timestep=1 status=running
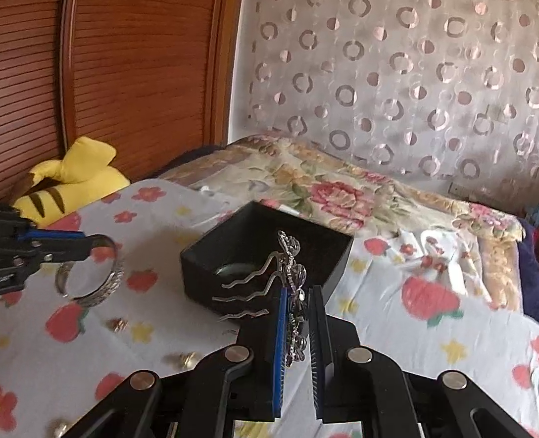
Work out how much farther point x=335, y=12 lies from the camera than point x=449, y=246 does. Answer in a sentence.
The additional distance from the camera to point x=335, y=12, beyond point x=449, y=246, is 76.7 cm.
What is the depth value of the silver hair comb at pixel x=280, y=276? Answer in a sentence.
The silver hair comb at pixel x=280, y=276 lies at roughly 13.0 cm from the camera.
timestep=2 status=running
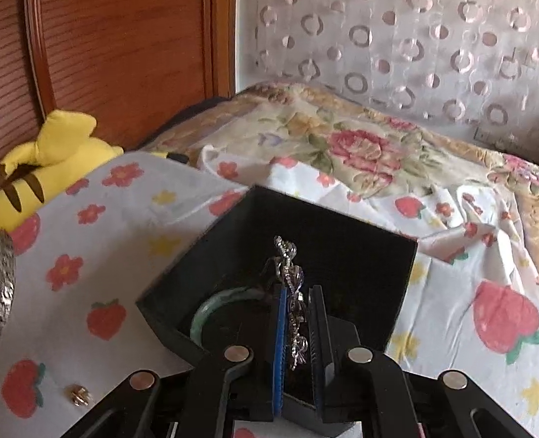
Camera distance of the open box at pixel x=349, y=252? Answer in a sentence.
The range from the camera to the open box at pixel x=349, y=252 is 20.7 cm.
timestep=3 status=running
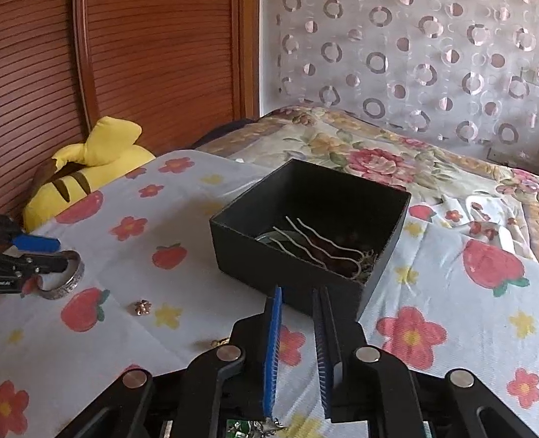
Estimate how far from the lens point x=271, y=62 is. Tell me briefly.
The camera sees point x=271, y=62 at a depth of 209.6 cm.
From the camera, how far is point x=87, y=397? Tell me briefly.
In camera coordinates, point x=87, y=397 has a depth of 16.3 cm.
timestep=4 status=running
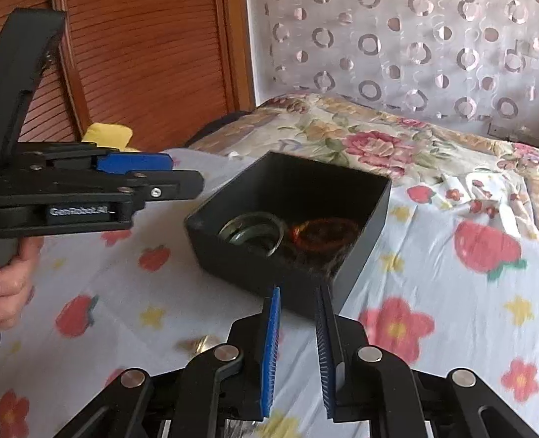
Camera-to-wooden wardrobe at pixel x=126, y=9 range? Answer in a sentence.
The wooden wardrobe at pixel x=126, y=9 is at a depth of 72.0 cm.
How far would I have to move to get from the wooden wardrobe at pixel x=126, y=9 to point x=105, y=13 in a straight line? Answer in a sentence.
distance from the wooden wardrobe at pixel x=126, y=9 to point x=105, y=13 is roughly 8.1 cm
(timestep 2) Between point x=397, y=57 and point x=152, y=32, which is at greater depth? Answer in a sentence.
Of the two, point x=397, y=57 and point x=152, y=32, the farther is point x=397, y=57.
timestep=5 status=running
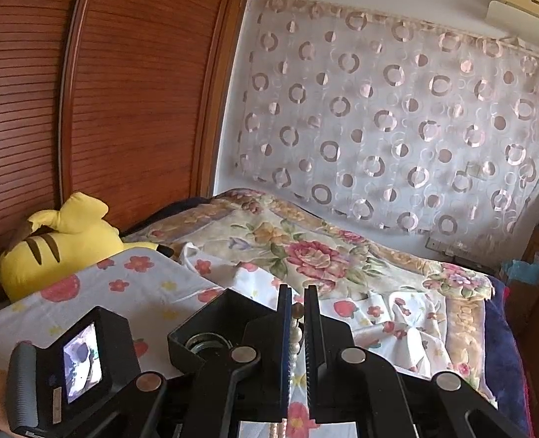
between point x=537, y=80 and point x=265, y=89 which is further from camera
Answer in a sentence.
Of point x=537, y=80 and point x=265, y=89, the one sitting further away is point x=265, y=89.
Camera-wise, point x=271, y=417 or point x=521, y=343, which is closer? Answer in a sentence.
The nearer to the camera, of point x=271, y=417 and point x=521, y=343, is point x=271, y=417.
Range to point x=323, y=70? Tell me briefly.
Point x=323, y=70 sits 191.4 cm from the camera.
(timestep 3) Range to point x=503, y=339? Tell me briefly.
The z-distance from the camera to point x=503, y=339 is 18.0 cm.
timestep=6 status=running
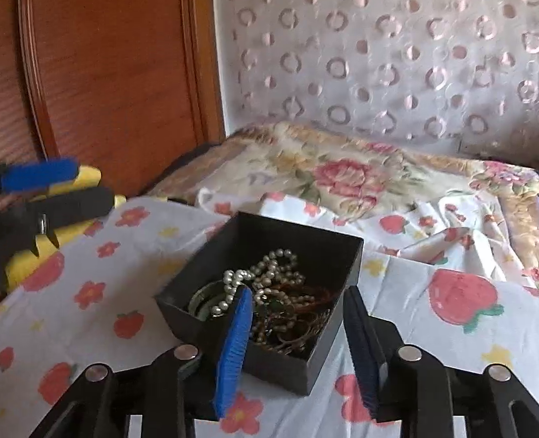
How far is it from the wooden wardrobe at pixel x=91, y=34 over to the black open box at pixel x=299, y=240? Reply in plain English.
Straight-line distance, the wooden wardrobe at pixel x=91, y=34 to the black open box at pixel x=299, y=240: 93.2 cm.
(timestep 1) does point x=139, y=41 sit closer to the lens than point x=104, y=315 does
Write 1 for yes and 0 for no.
0
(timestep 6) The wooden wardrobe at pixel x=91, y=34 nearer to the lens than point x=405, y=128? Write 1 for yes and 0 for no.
1
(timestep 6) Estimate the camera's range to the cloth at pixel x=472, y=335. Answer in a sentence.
The cloth at pixel x=472, y=335 appears at a camera distance of 20.9 cm.
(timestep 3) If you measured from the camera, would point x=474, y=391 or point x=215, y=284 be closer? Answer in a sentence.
Out of point x=474, y=391 and point x=215, y=284, closest to the camera is point x=474, y=391.
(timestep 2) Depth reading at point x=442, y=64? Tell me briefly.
The scene depth at point x=442, y=64 is 141.6 cm.
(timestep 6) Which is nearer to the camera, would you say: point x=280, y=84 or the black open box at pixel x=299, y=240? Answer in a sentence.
Of the two, point x=280, y=84 and the black open box at pixel x=299, y=240, the one nearest the camera is the black open box at pixel x=299, y=240.
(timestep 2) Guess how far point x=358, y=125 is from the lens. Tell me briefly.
Point x=358, y=125 appears at a camera distance of 107.0 cm.
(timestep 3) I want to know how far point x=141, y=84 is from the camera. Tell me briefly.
Point x=141, y=84 appears at a camera distance of 86.7 cm.
